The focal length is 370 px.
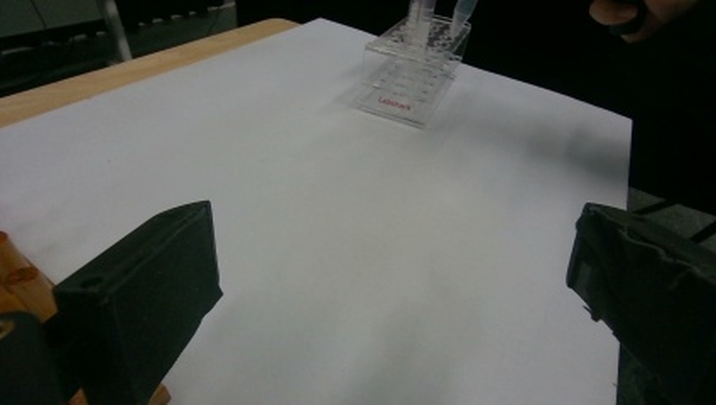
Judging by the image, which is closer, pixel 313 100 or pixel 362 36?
pixel 313 100

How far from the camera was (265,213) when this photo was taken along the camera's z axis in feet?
0.92

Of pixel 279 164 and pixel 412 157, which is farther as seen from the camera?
pixel 412 157

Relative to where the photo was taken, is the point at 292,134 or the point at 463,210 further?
the point at 292,134

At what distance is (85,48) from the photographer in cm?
177.1

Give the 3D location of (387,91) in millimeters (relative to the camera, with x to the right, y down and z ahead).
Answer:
(32, -121, 399)

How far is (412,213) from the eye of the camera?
0.982ft

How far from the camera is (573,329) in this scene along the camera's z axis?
0.760 feet

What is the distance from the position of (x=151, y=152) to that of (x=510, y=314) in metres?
0.31

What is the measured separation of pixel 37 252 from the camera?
0.23m

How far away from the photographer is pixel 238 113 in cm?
38.1

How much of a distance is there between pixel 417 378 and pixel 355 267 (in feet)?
0.27

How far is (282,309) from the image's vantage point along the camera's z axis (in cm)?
22.4

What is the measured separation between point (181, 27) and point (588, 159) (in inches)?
93.22

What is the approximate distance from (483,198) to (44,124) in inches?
15.81

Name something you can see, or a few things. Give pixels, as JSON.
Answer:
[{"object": "clear rack", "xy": [414, 76]}]

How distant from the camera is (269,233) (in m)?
0.27

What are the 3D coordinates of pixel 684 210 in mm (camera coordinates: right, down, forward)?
(1100, 23, 1225)
